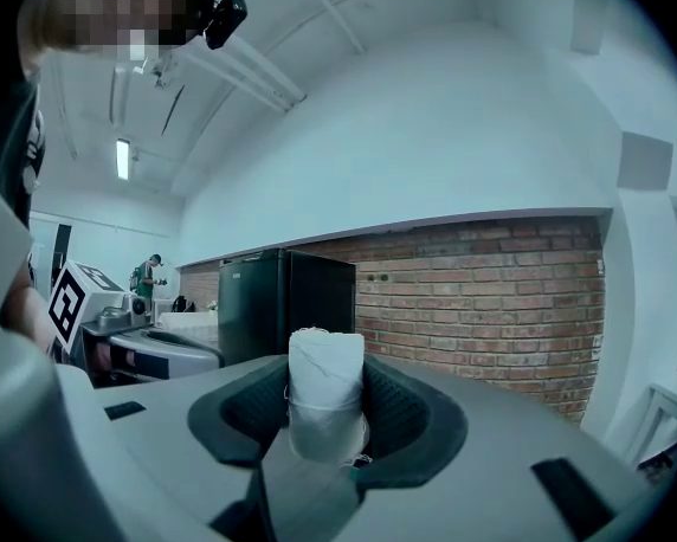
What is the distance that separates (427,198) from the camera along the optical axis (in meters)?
0.67

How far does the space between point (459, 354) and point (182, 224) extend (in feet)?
15.77

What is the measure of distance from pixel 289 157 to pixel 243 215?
0.67 meters

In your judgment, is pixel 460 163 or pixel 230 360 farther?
pixel 460 163

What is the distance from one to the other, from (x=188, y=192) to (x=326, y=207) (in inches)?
167.28

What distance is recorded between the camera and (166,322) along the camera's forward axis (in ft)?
3.90

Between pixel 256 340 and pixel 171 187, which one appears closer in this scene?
pixel 256 340

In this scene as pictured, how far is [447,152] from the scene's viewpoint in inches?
24.56

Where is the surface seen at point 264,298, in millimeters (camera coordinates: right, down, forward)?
(-191, 73, 437)

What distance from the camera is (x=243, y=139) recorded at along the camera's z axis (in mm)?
1830

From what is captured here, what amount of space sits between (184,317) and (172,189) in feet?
11.69

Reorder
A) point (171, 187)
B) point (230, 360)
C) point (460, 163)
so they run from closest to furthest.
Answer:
1. point (230, 360)
2. point (460, 163)
3. point (171, 187)

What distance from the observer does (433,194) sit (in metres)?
0.65

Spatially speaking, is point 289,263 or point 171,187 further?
point 171,187

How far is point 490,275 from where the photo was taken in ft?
2.04

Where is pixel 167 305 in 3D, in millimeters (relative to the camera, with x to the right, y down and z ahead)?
(-2965, 628, 2329)

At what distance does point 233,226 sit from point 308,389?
184.4 centimetres

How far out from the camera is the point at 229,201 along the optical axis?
1704 mm

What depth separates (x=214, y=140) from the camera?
6.381ft

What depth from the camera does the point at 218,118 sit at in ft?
5.25

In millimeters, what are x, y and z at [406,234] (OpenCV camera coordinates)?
(330, -174, 831)

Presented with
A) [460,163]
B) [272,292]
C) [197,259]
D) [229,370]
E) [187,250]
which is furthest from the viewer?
[187,250]

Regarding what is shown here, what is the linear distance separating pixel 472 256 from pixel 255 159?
1947 mm
